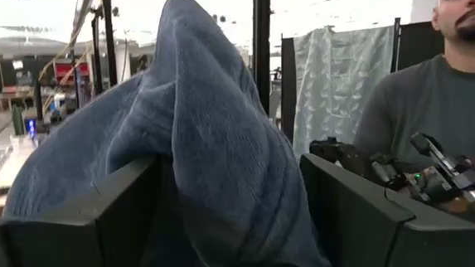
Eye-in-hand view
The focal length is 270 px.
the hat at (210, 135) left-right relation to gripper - Left.
